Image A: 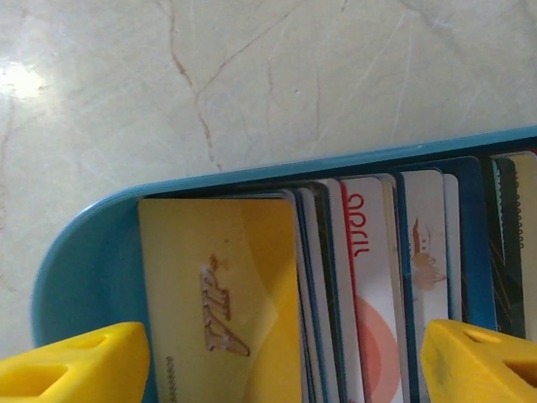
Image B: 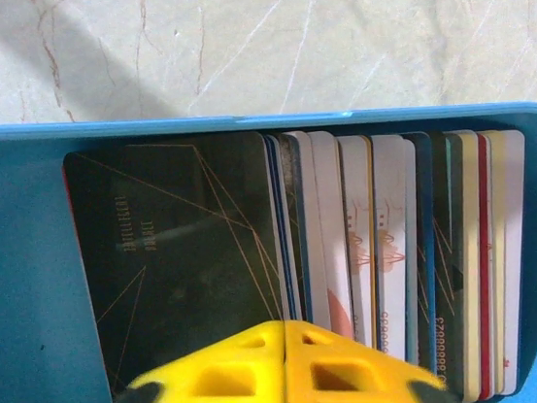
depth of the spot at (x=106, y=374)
Approx. 4.3in.

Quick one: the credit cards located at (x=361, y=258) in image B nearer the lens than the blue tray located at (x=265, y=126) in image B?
No.

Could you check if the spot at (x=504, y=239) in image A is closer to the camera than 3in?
No.

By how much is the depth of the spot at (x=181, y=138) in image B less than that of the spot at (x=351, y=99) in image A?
1.6in.

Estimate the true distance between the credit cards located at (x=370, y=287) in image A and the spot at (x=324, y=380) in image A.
Approx. 1.3in.

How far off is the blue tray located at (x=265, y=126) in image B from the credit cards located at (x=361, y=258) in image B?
Approx. 1.8in.

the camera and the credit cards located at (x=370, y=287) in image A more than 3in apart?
Yes.

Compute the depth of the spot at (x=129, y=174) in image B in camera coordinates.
Approx. 3.9in.

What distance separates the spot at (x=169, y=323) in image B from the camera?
Approx. 4.1in.

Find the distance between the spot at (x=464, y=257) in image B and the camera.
Approx. 4.4in.

